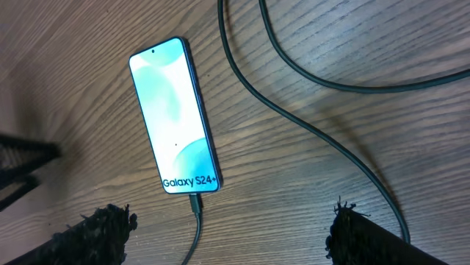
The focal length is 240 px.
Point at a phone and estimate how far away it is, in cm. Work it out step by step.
Location: (160, 65)
Endpoints: (156, 45), (194, 192)
Apparent size = √((194 − 156)² + (192 − 45)²) = 152 px
Physical size ≈ 15.7 cm
Distance from the camera = focal length × physical size ÷ apparent size = 240 × 15.7 ÷ 152 = 24.8 cm
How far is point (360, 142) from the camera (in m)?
0.191
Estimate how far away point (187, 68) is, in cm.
22.9
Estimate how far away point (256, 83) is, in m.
0.215
